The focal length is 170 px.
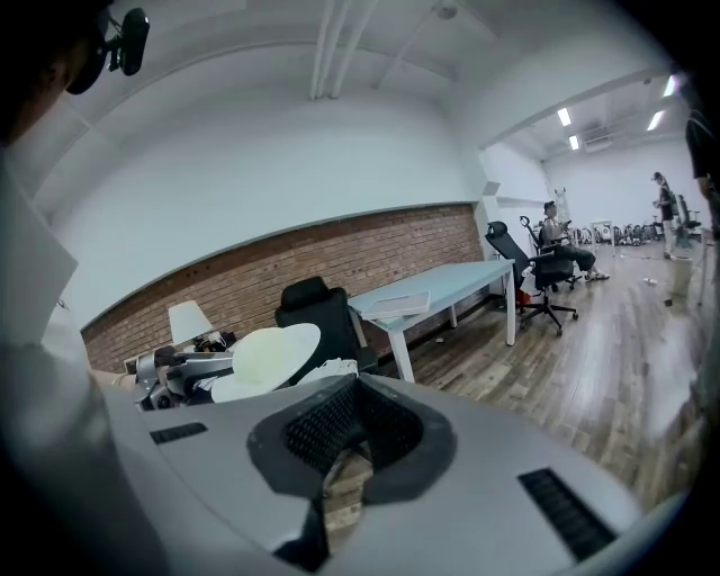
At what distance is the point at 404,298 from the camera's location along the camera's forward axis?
2.978 feet

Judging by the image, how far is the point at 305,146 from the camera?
116.6 centimetres

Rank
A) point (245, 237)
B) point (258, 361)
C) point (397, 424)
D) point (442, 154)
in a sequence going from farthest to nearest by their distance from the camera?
point (442, 154) → point (245, 237) → point (258, 361) → point (397, 424)

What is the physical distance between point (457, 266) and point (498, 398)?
3.804 feet

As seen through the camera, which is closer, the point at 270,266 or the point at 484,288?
the point at 270,266

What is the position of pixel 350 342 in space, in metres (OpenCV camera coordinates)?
(-0.054, 0.319, 1.018)

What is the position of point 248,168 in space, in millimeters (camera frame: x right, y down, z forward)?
(-885, -978, 1035)

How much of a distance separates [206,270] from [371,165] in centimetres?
170.2

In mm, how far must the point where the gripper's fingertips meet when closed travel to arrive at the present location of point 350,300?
1263

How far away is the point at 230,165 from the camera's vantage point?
979mm

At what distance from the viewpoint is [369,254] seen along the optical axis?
155.0cm

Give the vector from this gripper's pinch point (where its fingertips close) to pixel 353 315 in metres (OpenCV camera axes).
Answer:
(-0.041, 0.163, 1.360)

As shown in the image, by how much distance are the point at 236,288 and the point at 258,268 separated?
24.0cm

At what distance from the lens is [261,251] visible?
1.241 meters

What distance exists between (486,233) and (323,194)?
218.4 centimetres

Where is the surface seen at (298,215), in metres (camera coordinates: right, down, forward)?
(-0.466, -0.580, 1.202)

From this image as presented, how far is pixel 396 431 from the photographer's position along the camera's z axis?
0.070 meters

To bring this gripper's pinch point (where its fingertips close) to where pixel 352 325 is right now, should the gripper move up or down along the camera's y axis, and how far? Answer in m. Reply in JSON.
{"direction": "down", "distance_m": 0.258}

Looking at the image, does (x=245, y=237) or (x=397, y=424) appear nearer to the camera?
(x=397, y=424)

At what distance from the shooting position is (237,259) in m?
1.178

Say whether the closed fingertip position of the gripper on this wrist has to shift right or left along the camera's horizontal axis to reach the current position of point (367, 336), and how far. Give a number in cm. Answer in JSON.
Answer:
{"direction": "right", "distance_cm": 8.3}

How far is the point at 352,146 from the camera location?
1.299 metres

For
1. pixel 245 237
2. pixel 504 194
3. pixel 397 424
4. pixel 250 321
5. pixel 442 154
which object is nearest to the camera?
pixel 397 424

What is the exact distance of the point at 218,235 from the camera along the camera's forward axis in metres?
1.008

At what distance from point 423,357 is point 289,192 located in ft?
6.189

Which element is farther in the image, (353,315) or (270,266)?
(353,315)

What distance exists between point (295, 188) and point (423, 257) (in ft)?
4.613
